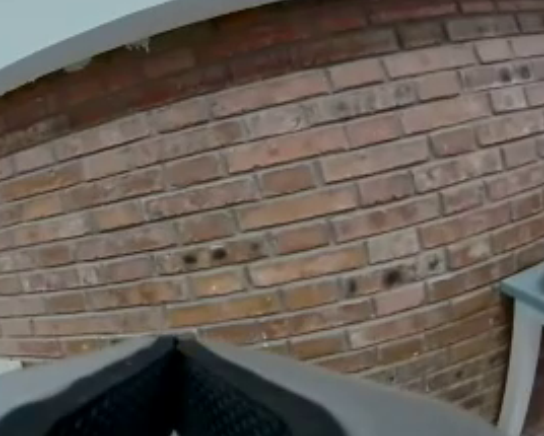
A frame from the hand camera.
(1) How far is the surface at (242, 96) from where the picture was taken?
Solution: Looks like 58.1 cm.
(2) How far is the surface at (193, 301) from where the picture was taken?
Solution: Looks like 62.5 cm.
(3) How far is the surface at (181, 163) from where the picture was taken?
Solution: Looks like 58.5 cm.
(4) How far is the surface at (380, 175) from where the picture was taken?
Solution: Looks like 63.4 cm.
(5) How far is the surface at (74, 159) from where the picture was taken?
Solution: Looks like 55.7 cm.
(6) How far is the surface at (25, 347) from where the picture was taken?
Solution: Looks like 60.1 cm.
